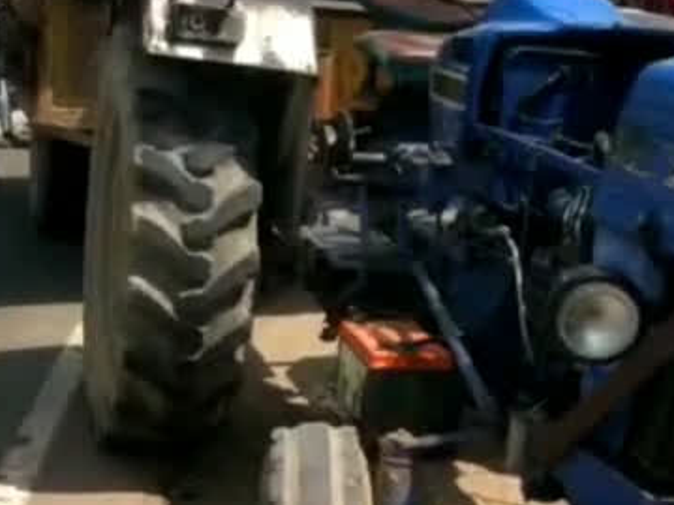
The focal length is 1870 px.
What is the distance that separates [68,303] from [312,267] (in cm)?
295

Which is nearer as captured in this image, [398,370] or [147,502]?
[398,370]

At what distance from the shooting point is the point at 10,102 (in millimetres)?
13616

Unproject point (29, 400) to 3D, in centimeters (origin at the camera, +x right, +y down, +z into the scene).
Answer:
(-104, 50, 635)

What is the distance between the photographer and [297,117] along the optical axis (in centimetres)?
563

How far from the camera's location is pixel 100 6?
26.9 feet

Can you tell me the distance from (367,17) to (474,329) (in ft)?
10.0

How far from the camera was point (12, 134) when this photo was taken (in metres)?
14.1

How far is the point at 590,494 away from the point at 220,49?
2.21m

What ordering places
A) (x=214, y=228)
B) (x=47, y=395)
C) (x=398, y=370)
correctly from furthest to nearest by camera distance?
(x=47, y=395)
(x=214, y=228)
(x=398, y=370)

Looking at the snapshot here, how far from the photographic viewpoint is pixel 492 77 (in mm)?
4655

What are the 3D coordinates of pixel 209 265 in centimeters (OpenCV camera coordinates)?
(-34, 3, 493)

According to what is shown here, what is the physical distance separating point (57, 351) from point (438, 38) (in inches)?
81.3

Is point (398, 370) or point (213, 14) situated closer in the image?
point (398, 370)

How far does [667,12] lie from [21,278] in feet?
12.7

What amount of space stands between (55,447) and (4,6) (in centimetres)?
421

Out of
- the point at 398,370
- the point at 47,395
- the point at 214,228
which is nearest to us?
the point at 398,370

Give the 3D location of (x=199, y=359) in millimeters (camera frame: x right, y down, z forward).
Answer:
(-363, 283, 4972)

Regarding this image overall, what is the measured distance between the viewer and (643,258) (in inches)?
136

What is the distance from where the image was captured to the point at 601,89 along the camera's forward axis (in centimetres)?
463

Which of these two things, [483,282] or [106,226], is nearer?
[483,282]

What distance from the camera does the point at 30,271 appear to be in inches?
340

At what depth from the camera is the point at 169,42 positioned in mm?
5132
